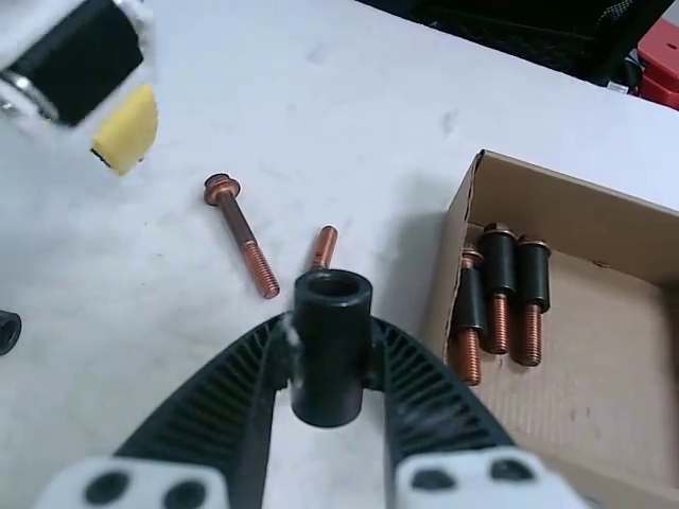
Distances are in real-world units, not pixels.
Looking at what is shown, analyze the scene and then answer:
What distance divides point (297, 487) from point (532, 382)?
120 millimetres

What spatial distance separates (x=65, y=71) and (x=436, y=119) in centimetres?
26.0

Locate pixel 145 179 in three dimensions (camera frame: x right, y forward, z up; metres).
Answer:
(-0.113, 0.265, 0.041)

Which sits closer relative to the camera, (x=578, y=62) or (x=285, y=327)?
(x=285, y=327)

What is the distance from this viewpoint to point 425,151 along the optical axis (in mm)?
317

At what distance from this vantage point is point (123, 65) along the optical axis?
13.6cm

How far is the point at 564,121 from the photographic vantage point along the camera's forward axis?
1.190 ft

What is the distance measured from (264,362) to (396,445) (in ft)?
0.122

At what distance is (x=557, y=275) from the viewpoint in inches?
10.72

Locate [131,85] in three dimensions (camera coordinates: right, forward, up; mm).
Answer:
(-66, 145, 51)

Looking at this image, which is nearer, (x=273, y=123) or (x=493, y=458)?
(x=493, y=458)

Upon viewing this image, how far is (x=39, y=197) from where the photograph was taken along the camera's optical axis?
0.813 feet

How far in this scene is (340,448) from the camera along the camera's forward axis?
200mm

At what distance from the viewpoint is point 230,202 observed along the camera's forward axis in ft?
0.829

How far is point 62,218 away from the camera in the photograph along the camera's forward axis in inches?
9.54

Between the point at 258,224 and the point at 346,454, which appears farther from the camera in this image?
the point at 258,224

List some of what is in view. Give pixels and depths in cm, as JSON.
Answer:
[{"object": "sleeve", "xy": [331, 312], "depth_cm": 10.9}]

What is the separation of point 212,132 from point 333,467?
20.6 centimetres
